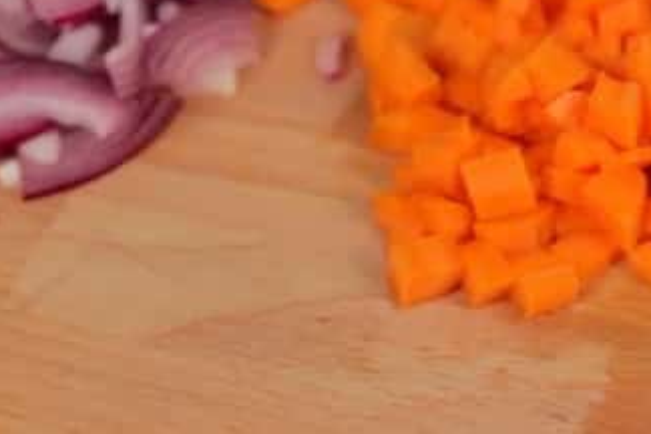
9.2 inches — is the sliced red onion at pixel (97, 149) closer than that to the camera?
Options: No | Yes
No
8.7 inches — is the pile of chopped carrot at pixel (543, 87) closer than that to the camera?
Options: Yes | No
No
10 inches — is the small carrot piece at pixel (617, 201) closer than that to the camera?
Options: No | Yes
No
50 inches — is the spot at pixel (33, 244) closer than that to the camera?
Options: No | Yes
Yes
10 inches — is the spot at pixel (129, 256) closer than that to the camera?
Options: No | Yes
No
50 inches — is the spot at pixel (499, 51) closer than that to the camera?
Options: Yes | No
Yes
